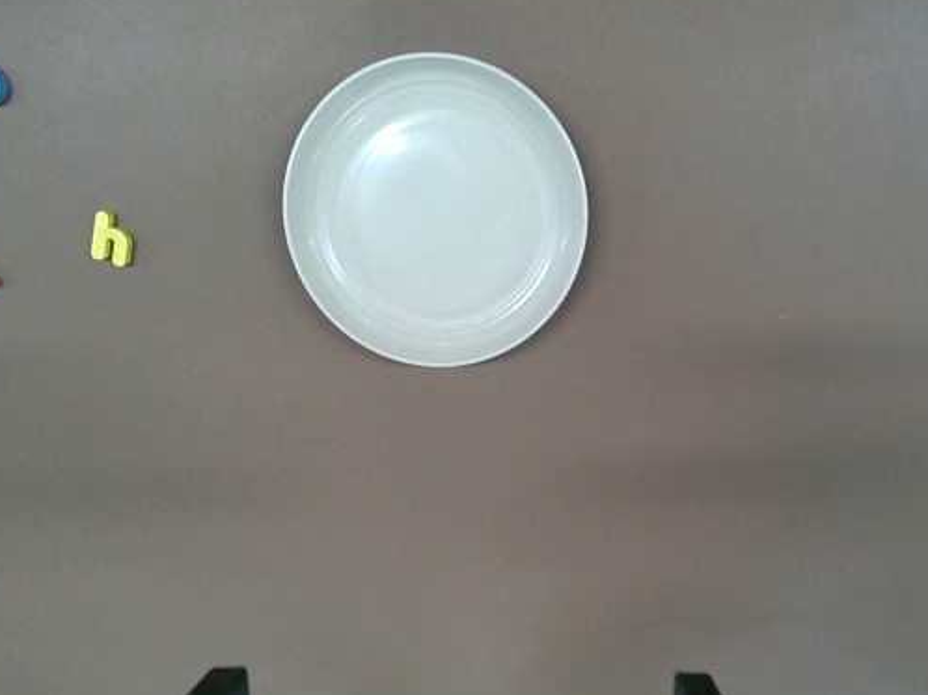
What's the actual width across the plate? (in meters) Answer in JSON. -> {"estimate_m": 0.198}
